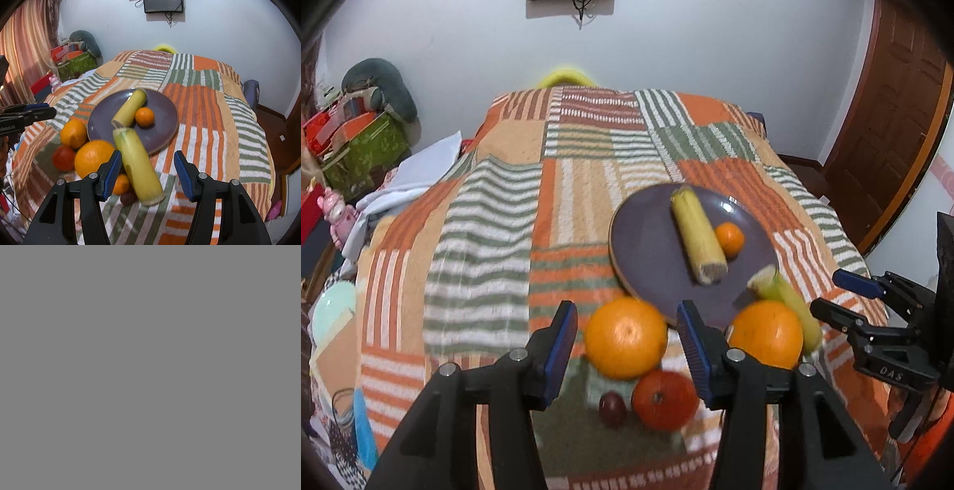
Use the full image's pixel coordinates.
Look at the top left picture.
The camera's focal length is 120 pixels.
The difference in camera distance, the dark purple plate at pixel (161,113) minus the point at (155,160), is 6.1 cm.
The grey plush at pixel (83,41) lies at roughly 107.3 cm from the camera.
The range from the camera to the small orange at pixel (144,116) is 21.9 cm.
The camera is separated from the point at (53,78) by 69.1 cm.
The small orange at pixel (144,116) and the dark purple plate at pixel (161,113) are 4.7 cm apart.
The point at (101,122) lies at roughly 24.6 cm from the camera.
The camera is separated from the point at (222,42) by 77.9 cm.
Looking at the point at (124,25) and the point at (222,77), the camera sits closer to the point at (222,77).
